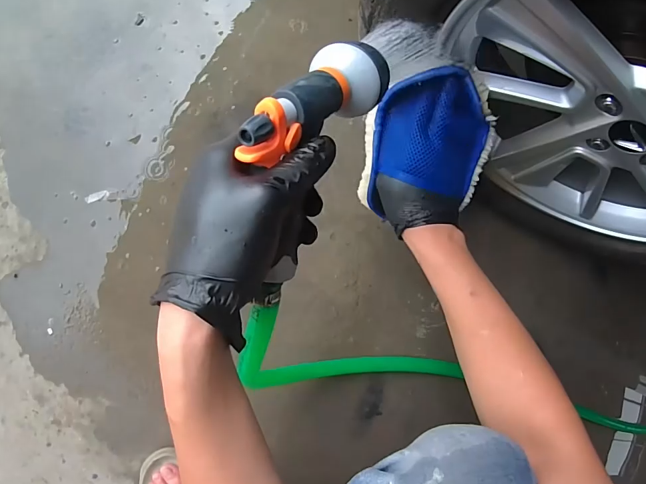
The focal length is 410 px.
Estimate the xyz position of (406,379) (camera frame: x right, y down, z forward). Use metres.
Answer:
(0.122, 0.205, 0.581)

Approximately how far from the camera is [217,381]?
0.22 meters

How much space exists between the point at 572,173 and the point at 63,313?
2.410 ft

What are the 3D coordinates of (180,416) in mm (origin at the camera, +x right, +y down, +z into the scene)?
(-85, 100, 215)

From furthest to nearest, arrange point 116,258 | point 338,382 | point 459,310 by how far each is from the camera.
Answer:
point 338,382 > point 116,258 > point 459,310

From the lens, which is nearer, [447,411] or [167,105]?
[167,105]

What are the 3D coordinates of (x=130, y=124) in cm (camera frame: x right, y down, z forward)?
(-27.7, -16.9, 52.4)

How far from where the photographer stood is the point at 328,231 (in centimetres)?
58.5

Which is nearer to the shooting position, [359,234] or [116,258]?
[116,258]

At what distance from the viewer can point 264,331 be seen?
314 mm

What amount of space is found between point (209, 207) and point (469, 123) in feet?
1.03

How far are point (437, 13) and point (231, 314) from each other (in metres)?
0.31

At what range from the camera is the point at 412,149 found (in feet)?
1.40

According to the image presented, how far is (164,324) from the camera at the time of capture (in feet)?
0.69

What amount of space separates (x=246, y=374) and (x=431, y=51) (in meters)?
0.36

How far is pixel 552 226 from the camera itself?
0.60m

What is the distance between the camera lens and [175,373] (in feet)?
0.69

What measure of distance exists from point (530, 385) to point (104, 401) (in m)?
0.53

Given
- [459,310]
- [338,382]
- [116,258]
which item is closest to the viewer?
[459,310]

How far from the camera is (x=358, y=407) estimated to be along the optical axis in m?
0.56

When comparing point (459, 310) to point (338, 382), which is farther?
point (338, 382)

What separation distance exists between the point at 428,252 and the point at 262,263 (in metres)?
0.25

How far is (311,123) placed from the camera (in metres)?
0.24
